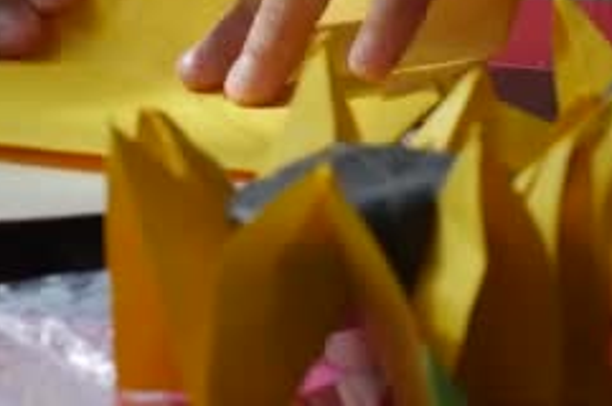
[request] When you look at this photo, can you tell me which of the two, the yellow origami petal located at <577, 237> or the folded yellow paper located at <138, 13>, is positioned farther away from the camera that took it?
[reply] The folded yellow paper.
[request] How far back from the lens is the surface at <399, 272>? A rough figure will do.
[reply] About 71cm.
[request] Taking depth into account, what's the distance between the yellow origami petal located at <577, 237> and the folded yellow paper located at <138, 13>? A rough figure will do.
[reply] About 27cm.
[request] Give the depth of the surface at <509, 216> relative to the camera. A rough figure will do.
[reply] About 71cm.
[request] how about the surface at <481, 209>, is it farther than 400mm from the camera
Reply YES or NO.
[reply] YES.
